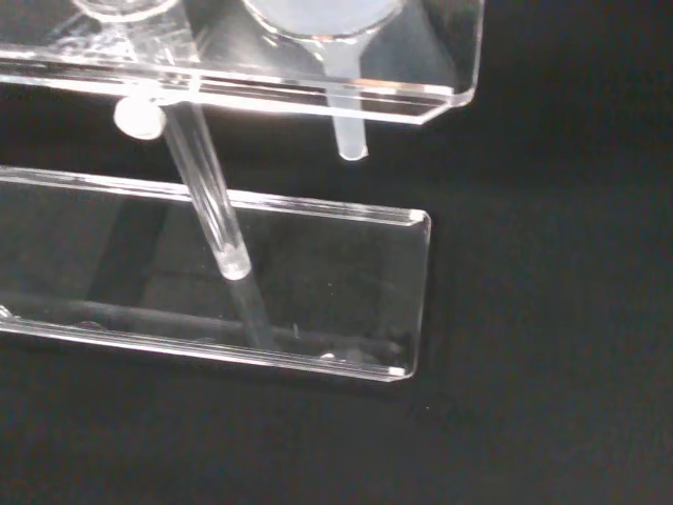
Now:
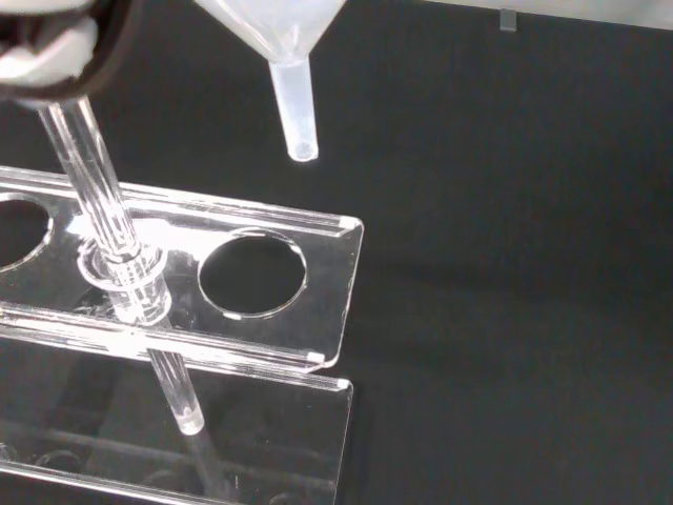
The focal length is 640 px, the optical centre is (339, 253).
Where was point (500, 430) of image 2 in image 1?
[618, 261]
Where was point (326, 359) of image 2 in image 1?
[457, 91]
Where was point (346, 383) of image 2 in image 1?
[421, 215]
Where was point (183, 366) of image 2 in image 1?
[222, 182]
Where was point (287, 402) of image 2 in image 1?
[349, 240]
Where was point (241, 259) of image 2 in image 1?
hidden
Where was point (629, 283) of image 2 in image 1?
out of view
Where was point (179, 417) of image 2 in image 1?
[219, 254]
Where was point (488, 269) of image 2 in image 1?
[588, 75]
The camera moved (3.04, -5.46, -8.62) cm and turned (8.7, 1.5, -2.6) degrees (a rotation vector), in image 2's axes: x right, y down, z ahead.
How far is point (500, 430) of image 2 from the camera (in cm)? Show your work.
In image 1: (618, 261)
Lens distortion: small
Without the rotation = (618, 261) rotated by (-8.7, -1.5, 2.6) degrees = (599, 371)
Parallax in x = 599 - 500 = 99 px
Pixels from centre = 599 - 339 = 260 px
Depth = (focal length * move right - pixels from centre * move ahead) / parallax = (640 * 3.04 - 260 * (-8.62)) / 99 = (1945.6 - (-2241.2)) / 99 = 4186.8 / 99 = 42.3 cm
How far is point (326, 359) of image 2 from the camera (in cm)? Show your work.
In image 1: (457, 91)
Lens distortion: small
Without the rotation = (457, 91) rotated by (-8.7, -1.5, 2.6) degrees = (442, 197)
Parallax in y = 197 - 359 = -162 px
Pixels from centre = 197 - 253 = -56 px
Depth = (focal length * move down - pixels from centre * move ahead) / parallax = (640 * (-5.46) - (-56) * (-8.62)) / (-162) = (-3494.4 - 482.72) / (-162) = -3977.12 / (-162) = 24.6 cm
